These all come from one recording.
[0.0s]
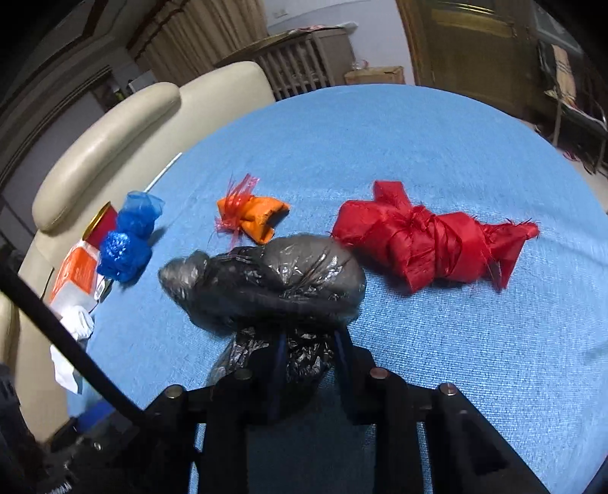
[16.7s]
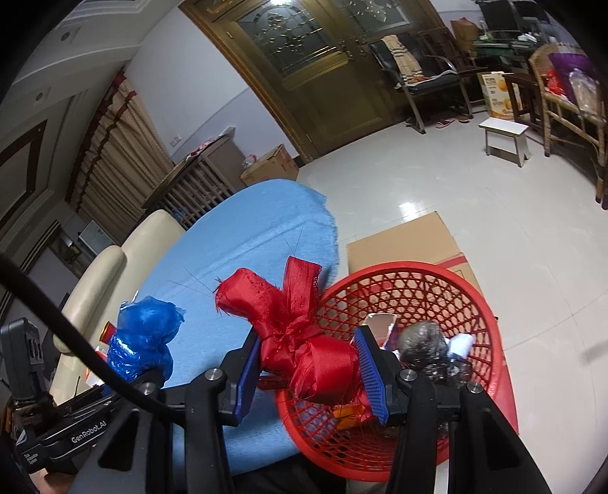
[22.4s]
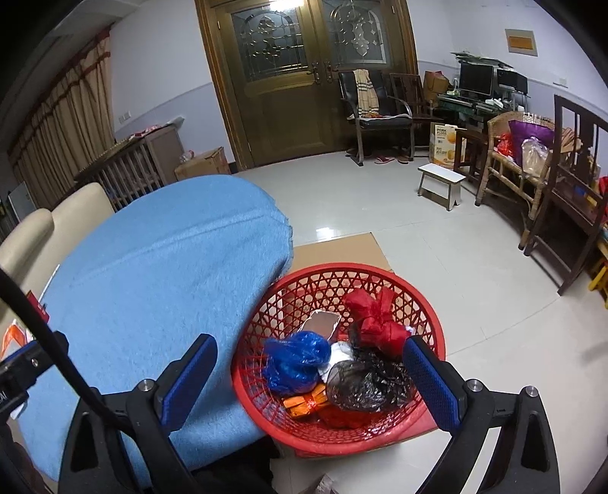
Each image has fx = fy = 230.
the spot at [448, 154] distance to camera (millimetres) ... 1691
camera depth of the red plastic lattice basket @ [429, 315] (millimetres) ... 252
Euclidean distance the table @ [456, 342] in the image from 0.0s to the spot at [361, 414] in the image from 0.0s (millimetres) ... 74
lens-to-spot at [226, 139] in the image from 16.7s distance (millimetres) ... 2175
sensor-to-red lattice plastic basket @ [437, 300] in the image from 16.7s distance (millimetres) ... 260
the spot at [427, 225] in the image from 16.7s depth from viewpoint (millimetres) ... 446
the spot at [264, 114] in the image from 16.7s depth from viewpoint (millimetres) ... 2108
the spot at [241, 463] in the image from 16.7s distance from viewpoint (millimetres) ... 189
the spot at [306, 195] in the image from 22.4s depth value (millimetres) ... 1735
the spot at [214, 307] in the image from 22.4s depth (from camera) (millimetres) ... 245
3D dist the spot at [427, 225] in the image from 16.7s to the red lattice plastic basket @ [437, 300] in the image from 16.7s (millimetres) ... 245
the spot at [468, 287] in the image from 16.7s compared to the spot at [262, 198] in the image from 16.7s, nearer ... spot at [468, 287] in the image from 16.7s
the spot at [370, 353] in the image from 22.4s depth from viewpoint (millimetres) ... 253
